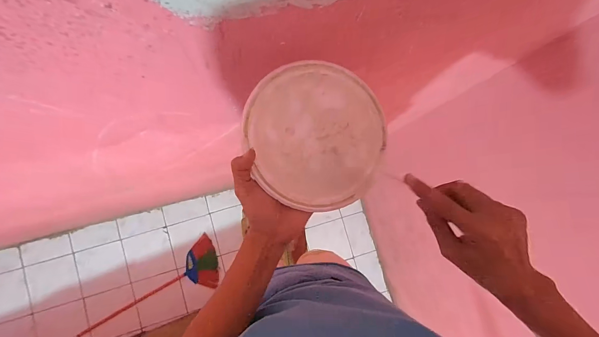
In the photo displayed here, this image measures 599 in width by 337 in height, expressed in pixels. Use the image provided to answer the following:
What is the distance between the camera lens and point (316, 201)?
33.2 centimetres

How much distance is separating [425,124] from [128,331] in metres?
2.38

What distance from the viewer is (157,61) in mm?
325

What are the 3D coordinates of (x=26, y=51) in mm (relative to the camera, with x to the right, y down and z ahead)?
(-249, -107, 257)

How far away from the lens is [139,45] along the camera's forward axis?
28.8 cm

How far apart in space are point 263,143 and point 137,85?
19.4cm

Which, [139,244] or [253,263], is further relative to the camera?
[139,244]

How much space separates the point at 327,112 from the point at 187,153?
1.833 feet

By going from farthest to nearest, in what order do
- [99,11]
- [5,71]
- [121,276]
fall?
[121,276], [5,71], [99,11]

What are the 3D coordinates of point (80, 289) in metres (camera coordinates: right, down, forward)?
(-1.519, 0.842, 1.959)

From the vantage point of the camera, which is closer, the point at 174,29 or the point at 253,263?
the point at 174,29

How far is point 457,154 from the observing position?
968 millimetres

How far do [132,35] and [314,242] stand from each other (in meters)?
1.99

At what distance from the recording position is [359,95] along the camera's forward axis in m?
0.35

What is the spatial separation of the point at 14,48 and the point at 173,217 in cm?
200.3

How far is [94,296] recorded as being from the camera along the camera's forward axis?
1.97 metres

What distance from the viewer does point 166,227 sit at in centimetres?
206.3

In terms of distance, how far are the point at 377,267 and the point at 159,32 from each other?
87.43 inches

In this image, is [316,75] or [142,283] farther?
[142,283]

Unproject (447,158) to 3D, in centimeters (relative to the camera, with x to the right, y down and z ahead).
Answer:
(53.3, -3.5, 101.7)

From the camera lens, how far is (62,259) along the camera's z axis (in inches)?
78.73

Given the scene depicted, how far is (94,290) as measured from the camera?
77.60 inches

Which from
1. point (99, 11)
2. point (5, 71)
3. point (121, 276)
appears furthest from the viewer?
point (121, 276)
